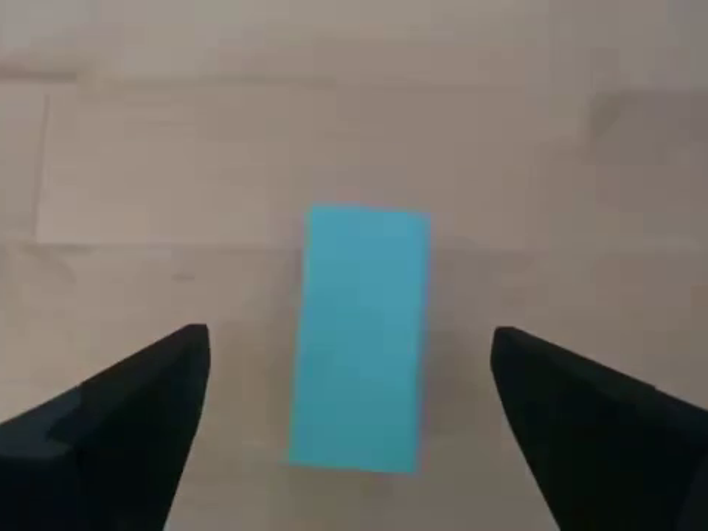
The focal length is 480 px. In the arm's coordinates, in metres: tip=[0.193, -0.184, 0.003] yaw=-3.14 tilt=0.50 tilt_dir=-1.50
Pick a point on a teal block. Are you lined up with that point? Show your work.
Teal block: pixel (357, 375)
Going straight down, the gripper lands at: (356, 340)
Offset right in the image: about 0.000 m
Offset up in the image: about -0.006 m
Image right, in the arm's axes = (cos(yaw), sin(yaw)) = (cos(-3.14), sin(-3.14)) = (-1.000, -0.002)
Image up, in the arm's axes = (-sin(yaw), cos(yaw)) = (0.002, -1.000)
Move = offset right * image right + offset up * image up = 0.000 * (-1.000, -0.002) + (-0.006) * (0.002, -1.000) = (0.000, 0.006) m
Target = tip + move = (0.193, -0.184) + (0.000, 0.006) = (0.193, -0.178) m
Length of the move = sqrt(0.000^2 + 0.006^2) = 0.006 m
Lined up (within 0.02 m)? 0.006 < 0.02, so yes
